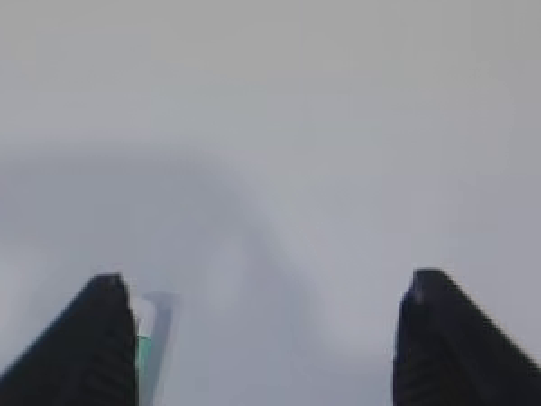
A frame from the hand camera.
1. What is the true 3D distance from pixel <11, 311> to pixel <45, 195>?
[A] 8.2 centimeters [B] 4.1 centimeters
B
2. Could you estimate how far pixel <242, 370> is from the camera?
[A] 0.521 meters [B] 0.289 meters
B
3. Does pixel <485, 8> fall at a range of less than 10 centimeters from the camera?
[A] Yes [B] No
B
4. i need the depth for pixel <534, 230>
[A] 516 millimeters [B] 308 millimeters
B
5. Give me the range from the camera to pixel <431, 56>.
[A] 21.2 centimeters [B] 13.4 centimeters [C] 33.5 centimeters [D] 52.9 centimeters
C
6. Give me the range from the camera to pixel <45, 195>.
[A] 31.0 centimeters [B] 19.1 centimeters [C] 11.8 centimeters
A
